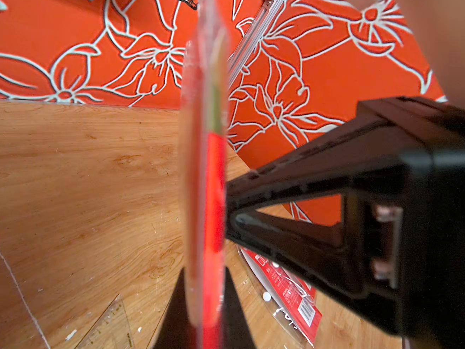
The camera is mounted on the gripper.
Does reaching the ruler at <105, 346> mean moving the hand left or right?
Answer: left
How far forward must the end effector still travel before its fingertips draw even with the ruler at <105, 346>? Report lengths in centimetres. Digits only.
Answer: 6.4
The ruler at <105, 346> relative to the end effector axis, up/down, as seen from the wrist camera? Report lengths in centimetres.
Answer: 18.8 down
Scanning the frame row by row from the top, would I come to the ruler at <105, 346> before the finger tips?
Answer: no
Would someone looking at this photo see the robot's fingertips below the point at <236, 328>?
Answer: no
